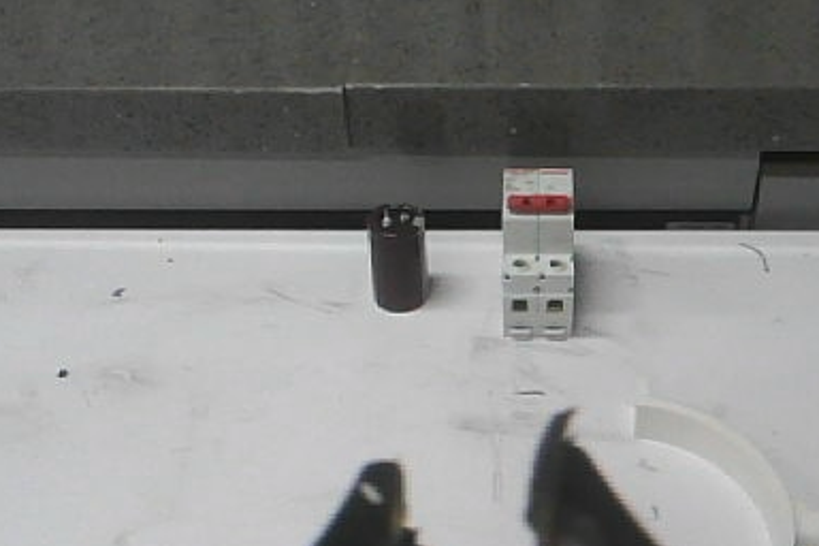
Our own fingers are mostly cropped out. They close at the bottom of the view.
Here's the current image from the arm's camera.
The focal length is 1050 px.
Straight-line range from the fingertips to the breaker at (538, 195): forty centimetres.
